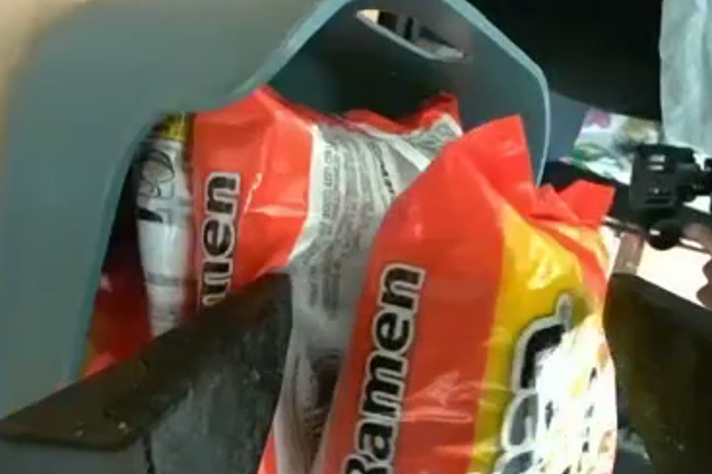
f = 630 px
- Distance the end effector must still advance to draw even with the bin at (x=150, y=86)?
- 0.7 cm
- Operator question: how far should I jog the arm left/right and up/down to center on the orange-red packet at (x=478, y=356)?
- 0.4 cm to the right; 0.2 cm down
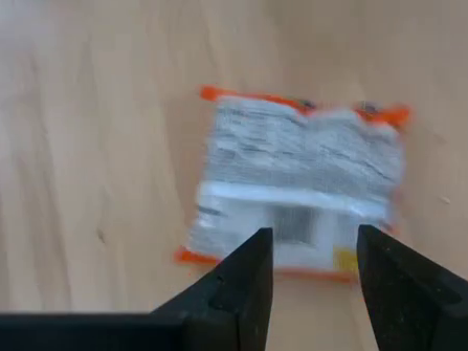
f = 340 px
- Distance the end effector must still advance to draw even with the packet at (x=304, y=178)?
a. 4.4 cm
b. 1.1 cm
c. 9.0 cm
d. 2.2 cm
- c
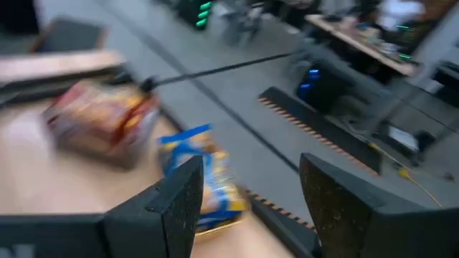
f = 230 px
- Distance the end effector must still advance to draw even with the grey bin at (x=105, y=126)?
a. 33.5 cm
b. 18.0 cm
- a
